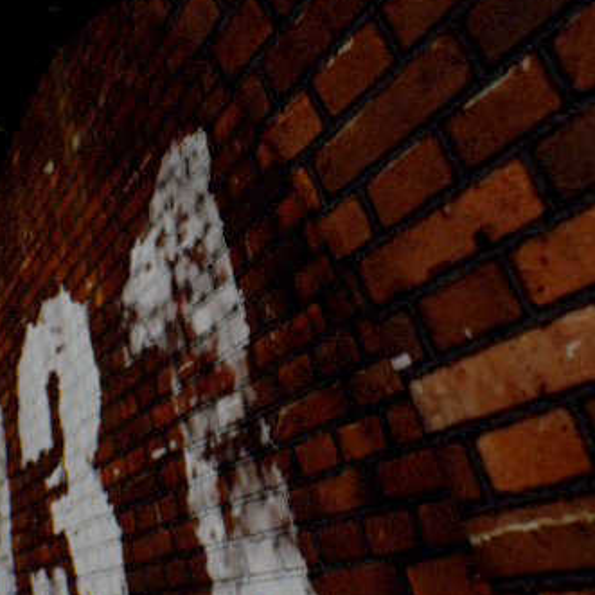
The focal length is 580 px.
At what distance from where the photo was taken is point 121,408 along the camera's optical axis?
217 cm

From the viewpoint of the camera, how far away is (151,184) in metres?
1.97

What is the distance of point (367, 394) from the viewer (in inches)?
47.4

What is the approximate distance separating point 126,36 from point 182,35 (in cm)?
130

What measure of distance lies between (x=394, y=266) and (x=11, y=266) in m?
3.05

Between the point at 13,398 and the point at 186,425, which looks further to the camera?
the point at 13,398

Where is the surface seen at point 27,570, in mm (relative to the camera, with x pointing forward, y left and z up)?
(3022, 1296, -1301)

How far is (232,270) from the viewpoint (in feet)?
5.22

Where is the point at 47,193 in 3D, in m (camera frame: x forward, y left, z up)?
(2.84, 1.20, 0.52)

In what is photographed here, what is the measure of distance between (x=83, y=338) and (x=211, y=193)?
111cm

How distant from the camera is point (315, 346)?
4.36ft

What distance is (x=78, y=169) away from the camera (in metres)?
2.52

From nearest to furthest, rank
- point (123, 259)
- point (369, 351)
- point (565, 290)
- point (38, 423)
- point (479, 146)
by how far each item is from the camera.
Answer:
point (565, 290) → point (479, 146) → point (369, 351) → point (123, 259) → point (38, 423)

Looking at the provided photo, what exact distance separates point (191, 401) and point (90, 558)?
3.43 feet

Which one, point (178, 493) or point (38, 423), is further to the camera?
point (38, 423)

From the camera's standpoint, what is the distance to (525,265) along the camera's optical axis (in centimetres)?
66

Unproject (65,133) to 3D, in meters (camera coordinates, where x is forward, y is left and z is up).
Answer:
(2.65, 1.05, 0.76)

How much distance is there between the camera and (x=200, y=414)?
68.2 inches

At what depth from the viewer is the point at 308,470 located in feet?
4.46

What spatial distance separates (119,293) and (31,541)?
1555 millimetres

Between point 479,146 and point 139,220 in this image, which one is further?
point 139,220

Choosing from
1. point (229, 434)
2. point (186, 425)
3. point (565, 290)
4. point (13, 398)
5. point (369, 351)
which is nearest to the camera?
point (565, 290)

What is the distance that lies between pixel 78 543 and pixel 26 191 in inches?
69.7
